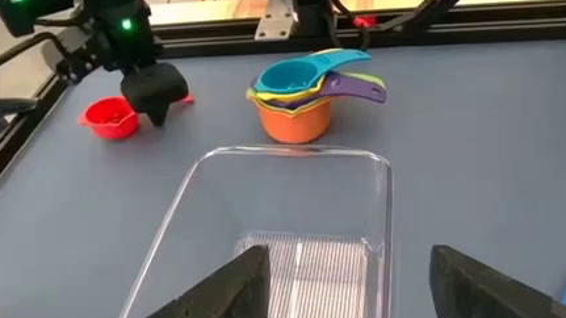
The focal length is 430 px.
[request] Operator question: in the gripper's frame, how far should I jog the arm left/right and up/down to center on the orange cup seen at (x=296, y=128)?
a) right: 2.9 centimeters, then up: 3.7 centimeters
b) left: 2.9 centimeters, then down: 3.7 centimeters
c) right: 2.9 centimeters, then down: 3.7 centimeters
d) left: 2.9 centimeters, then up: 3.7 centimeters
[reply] b)
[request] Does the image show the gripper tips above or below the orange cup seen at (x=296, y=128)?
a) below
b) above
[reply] a)
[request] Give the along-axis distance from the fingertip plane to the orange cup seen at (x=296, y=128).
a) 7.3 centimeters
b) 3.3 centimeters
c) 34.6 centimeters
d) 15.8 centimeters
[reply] c)
